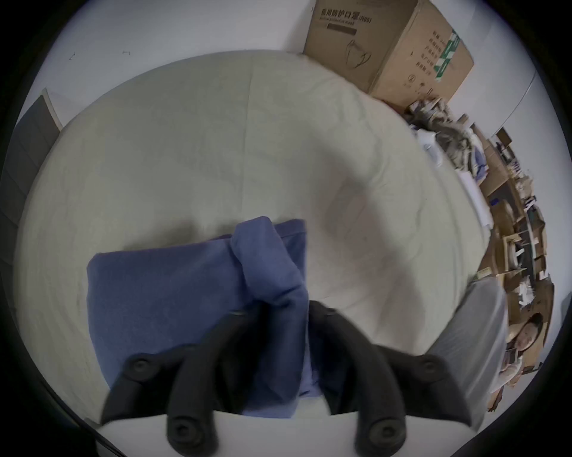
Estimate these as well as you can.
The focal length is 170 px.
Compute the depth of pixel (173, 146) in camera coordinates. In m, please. Somewhere near 0.19 meters.
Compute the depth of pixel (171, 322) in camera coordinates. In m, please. Somewhere near 0.10 meters.
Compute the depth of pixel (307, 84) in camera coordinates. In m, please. Somewhere near 0.33 meters.
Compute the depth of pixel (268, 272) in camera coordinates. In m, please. Somewhere near 0.12 meters.
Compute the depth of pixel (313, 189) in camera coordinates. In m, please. Somewhere near 0.19 meters.
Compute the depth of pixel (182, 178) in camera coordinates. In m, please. Somewhere near 0.17 meters.
